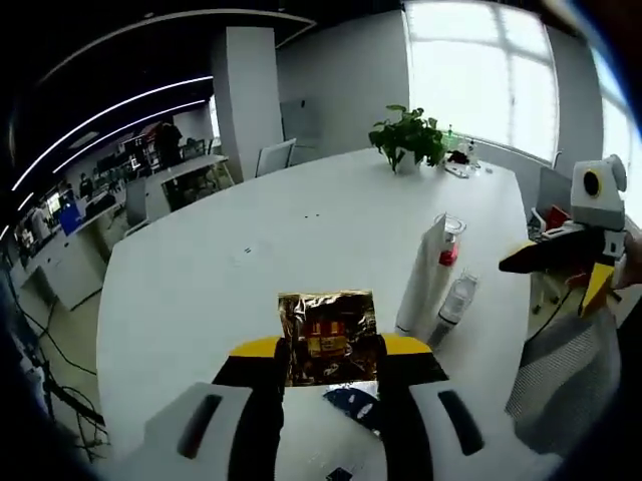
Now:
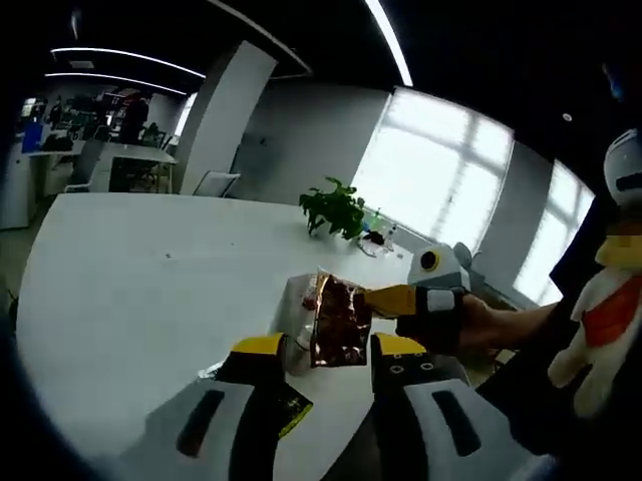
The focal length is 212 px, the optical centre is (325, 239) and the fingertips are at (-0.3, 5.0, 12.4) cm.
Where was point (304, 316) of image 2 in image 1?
[442, 275]
